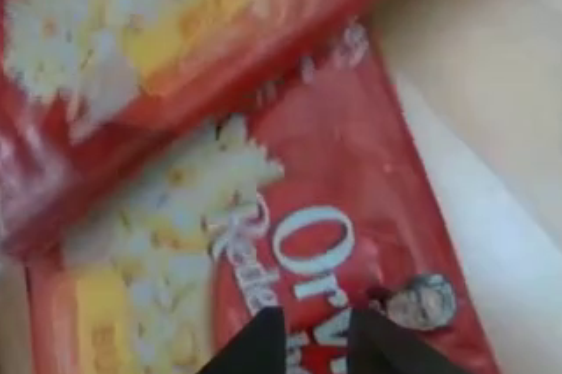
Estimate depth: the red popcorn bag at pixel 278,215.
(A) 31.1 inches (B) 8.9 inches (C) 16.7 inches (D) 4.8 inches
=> (D)
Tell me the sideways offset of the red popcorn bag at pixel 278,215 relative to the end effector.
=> Left 0.3 inches
